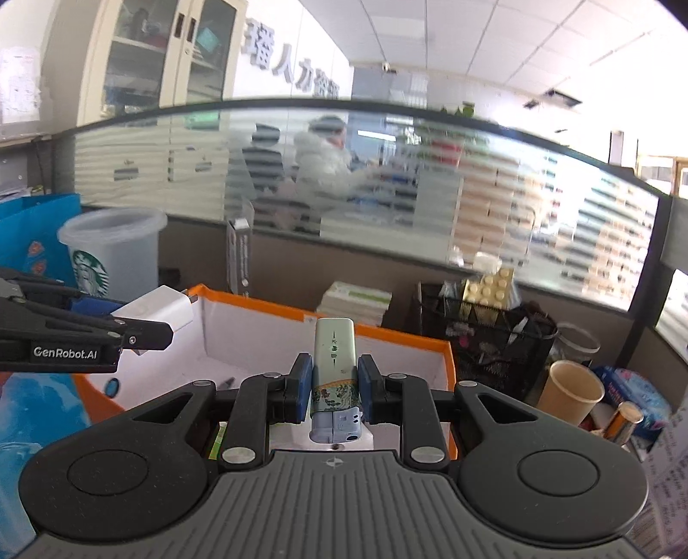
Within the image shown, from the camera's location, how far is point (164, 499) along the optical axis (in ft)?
0.132

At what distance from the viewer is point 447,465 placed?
54mm

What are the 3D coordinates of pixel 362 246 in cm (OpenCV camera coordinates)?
(4.7, -5.9, 47.8)

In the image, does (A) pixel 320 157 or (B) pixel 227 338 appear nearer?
(B) pixel 227 338

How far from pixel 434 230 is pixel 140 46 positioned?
1106mm

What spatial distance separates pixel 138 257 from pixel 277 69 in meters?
2.635

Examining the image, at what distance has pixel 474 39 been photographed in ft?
7.938

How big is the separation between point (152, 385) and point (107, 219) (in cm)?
27.2

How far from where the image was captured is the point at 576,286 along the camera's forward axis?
39.3cm

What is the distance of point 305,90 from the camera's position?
2.886 metres

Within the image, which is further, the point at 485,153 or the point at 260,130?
the point at 260,130

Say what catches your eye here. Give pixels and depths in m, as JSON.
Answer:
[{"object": "pale green lighter", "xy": [335, 365], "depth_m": 0.131}]

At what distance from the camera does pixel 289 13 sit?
208.5cm

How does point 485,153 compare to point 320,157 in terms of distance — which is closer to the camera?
point 485,153

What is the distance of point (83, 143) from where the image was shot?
594 millimetres

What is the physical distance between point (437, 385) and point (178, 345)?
0.284m

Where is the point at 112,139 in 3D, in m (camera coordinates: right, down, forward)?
(-0.505, -0.339, 0.555)

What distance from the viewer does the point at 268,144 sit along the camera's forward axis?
0.465 meters
